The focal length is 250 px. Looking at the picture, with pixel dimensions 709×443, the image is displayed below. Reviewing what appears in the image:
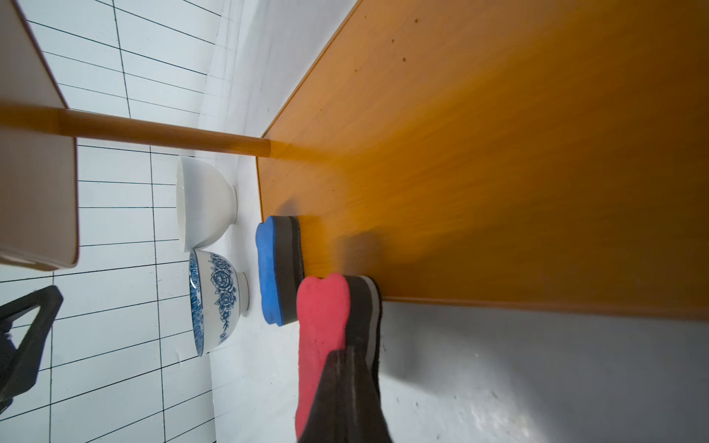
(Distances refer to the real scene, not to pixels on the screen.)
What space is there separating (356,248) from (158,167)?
2.458 ft

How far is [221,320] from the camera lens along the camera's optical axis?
27.3 cm

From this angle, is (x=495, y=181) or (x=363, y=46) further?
(x=363, y=46)

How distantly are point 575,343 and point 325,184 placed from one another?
13.5 centimetres

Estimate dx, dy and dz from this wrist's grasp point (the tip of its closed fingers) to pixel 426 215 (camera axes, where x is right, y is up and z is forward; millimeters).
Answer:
(33, 53, 9)

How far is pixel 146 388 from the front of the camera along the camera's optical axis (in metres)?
0.553

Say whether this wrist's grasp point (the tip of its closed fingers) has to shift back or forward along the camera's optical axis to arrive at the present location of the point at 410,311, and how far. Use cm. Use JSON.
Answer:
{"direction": "forward", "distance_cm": 2.1}

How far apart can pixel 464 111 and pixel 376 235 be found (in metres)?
0.064

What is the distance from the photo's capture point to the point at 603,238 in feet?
0.212

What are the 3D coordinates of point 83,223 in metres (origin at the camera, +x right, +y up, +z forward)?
(-0.585, -0.002, 0.553)

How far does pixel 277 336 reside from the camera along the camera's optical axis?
0.249m

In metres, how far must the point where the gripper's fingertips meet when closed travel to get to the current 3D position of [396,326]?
0.038

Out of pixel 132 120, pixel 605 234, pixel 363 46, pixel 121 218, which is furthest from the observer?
pixel 121 218

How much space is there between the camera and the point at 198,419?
1.962 ft

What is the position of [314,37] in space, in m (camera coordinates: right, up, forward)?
(-0.022, 0.122, 0.176)

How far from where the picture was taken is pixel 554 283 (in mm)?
73

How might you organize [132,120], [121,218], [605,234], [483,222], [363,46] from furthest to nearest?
[121,218]
[132,120]
[363,46]
[483,222]
[605,234]

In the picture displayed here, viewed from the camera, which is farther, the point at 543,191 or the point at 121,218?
the point at 121,218

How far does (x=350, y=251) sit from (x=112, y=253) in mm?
692

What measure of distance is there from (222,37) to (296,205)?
37.4 cm

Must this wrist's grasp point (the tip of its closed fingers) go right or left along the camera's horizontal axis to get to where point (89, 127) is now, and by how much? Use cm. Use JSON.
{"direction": "left", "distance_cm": 17.7}

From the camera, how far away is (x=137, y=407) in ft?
1.762

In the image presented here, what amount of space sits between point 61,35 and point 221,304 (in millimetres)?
505

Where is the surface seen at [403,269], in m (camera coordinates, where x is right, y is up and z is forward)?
(0.027, -0.021, 0.115)

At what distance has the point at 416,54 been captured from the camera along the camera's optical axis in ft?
0.350

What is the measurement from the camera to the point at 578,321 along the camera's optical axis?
7.0 centimetres

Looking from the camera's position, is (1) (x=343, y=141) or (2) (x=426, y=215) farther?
(1) (x=343, y=141)
